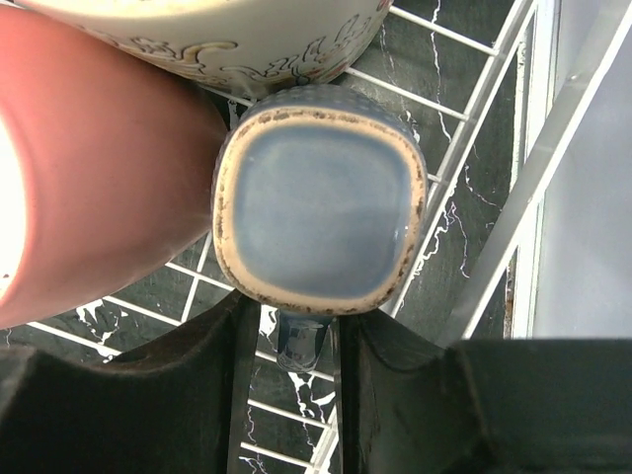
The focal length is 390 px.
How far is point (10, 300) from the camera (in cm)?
7.0
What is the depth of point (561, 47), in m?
0.198
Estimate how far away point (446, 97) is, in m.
0.198
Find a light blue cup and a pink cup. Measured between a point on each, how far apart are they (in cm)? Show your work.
Light blue cup: at (321, 183), depth ≈ 7.8 cm
Pink cup: at (111, 142), depth ≈ 8.1 cm
Difference in the image plane ≈ 4.5 cm
Depth difference = 8.1 − 7.8 = 0.3 cm
Straight-line distance = √(difference in the image plane² + depth difference²) = √(4.5² + 0.3²) = 4.5 cm
